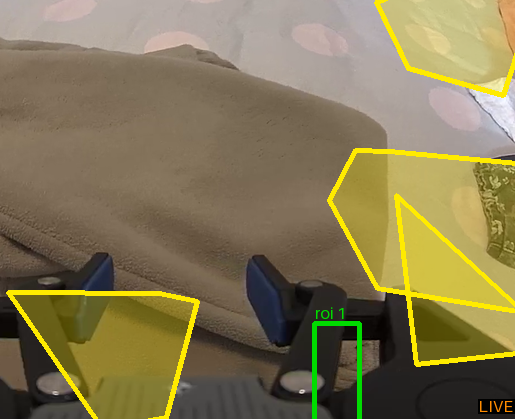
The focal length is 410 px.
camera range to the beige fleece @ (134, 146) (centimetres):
26.9
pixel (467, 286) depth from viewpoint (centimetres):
30.9
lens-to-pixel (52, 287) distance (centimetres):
9.0
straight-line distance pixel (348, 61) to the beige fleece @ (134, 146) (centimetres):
29.8
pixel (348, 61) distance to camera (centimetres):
45.8
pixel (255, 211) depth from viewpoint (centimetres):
27.2
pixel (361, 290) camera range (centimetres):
26.2
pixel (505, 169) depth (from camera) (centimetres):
37.6
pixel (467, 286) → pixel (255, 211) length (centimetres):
19.2
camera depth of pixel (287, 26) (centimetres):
48.6
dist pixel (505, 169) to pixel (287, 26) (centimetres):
30.9
